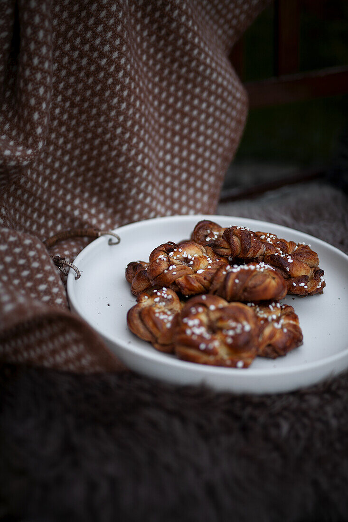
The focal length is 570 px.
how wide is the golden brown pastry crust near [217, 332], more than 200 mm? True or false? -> False.
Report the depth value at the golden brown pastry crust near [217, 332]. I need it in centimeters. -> Approx. 64.7 cm.
